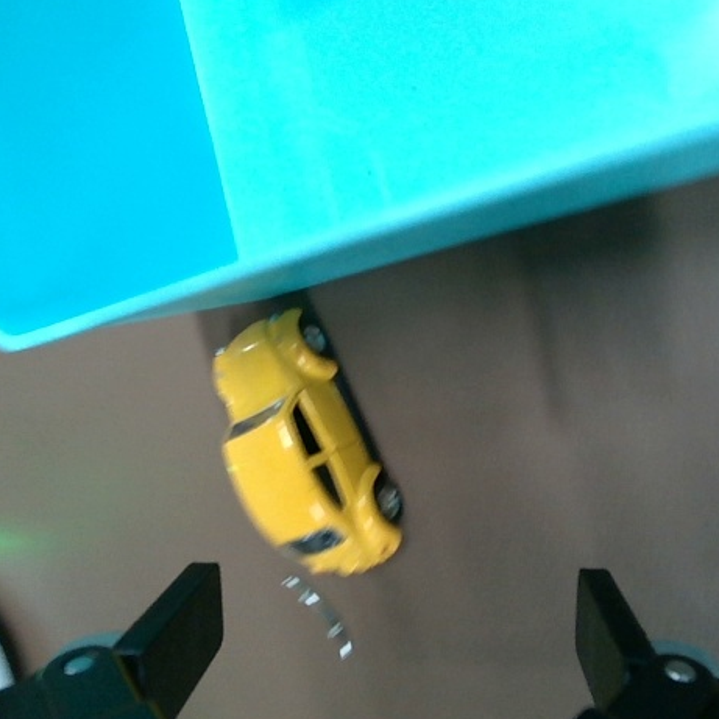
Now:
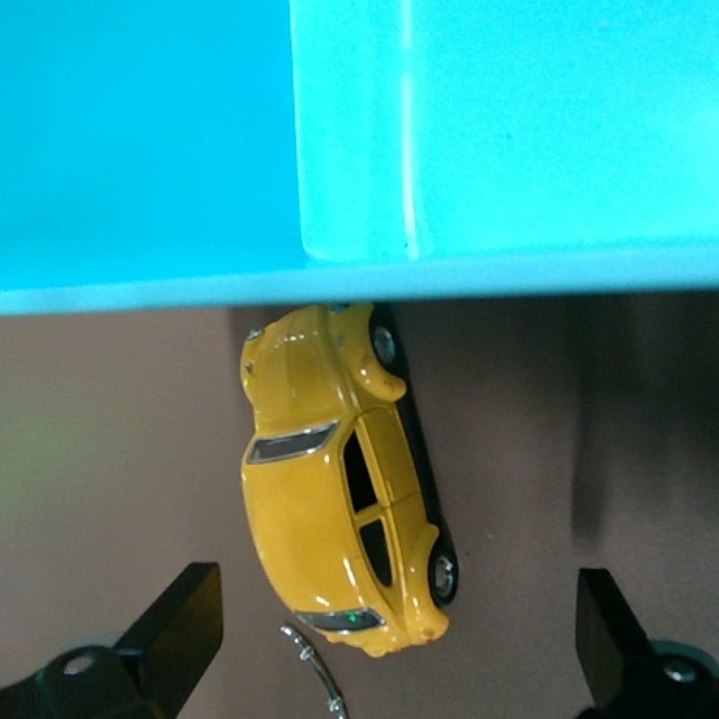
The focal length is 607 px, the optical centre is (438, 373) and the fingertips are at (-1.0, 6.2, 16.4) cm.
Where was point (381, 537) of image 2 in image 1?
[330, 473]
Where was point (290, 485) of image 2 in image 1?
[258, 448]
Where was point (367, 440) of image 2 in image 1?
[310, 406]
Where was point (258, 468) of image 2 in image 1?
[234, 442]
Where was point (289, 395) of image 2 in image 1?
[250, 386]
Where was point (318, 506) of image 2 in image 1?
[280, 458]
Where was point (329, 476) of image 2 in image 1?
[284, 435]
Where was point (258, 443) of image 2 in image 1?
[234, 427]
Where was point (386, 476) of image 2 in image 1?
[328, 430]
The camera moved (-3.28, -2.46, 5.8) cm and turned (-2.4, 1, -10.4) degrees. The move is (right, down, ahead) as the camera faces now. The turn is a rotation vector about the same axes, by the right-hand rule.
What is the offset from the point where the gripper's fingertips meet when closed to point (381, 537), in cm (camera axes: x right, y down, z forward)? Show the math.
In image 1: (330, 473)
Lens distortion: small
Corrected for the turn = (330, 473) rotated by (2.4, -1, 10.4) degrees = (306, 425)
Shift in y = 425 − 537 = -112 px
Pixels from centre = 425 − 373 = 52 px
Depth = (focal length × move down − pixels from centre × move ahead) / shift = (607 × (-2.46) − 52 × 5.8) / (-112) = (-1493.22 − 301.6) / (-112) = -1794.82 / (-112) = 16.0 cm
Right of the camera = (x − centre x) × depth / focal length = (381 − 438) × 16.0 / 607 = -1.5 cm
Down from the camera = (y − centre y) × depth / focal length = (537 − 373) × 16.0 / 607 = 4.3 cm
Offset = (right, down, depth) − fingertips = (-1.5, 4.3, 16.0) − (-1.0, 6.2, 16.4) = (-0.5, -1.9, -0.4) cm
Would the fingertips close on that exact spot? no
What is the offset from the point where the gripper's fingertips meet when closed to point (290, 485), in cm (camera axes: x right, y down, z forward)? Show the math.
In image 1: (258, 448)
Lens distortion: small
Corrected for the turn = (258, 448) rotated by (2.4, -1, 10.4) degrees = (239, 388)
Shift in y = 388 − 485 = -97 px
Pixels from centre = 388 − 373 = 15 px
Depth = (focal length × move down − pixels from centre × move ahead) / shift = (607 × (-2.46) − 15 × 5.8) / (-97) = (-1493.22 − 87) / (-97) = -1580.22 / (-97) = 16.3 cm
Right of the camera = (x − centre x) × depth / focal length = (290 − 438) × 16.3 / 607 = -4.0 cm
Down from the camera = (y − centre y) × depth / focal length = (485 − 373) × 16.3 / 607 = 3.0 cm
Offset = (right, down, depth) − fingertips = (-4.0, 3.0, 16.3) − (-1.0, 6.2, 16.4) = (-3.0, -3.2, -0.1) cm
Would the fingertips close on that exact spot? no
